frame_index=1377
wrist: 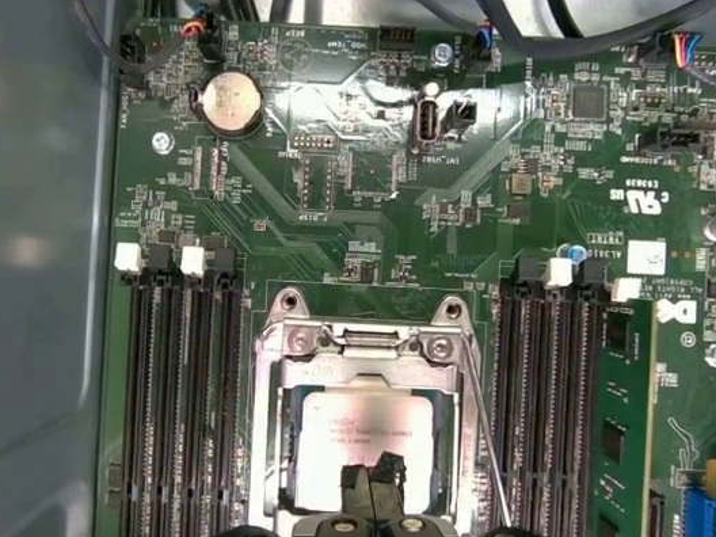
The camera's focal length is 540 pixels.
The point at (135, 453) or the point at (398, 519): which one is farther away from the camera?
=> the point at (135, 453)
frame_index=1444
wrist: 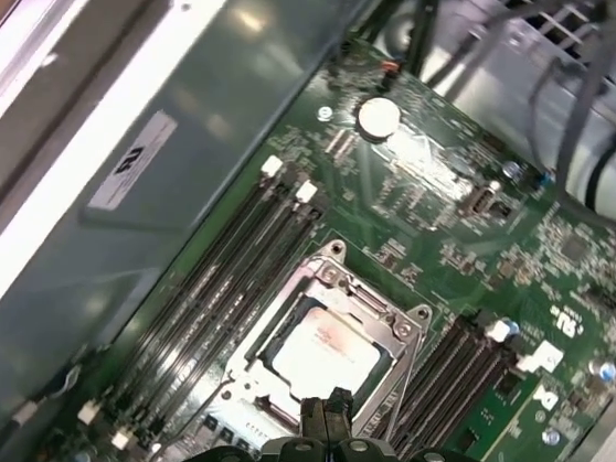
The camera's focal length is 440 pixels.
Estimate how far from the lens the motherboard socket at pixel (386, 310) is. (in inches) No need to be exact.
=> approx. 9 inches
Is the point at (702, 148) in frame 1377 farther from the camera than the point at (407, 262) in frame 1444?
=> no
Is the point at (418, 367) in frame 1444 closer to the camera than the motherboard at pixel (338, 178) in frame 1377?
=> no
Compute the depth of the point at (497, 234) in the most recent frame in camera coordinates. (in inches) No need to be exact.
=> approx. 9 inches
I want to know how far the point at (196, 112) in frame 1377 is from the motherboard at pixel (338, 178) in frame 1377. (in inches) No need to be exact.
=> approx. 2 inches
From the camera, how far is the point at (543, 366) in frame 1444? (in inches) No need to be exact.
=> approx. 9 inches
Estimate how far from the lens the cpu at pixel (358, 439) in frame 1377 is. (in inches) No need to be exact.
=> approx. 7 inches
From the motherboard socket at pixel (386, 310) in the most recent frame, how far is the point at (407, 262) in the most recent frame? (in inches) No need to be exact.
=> approx. 1 inch
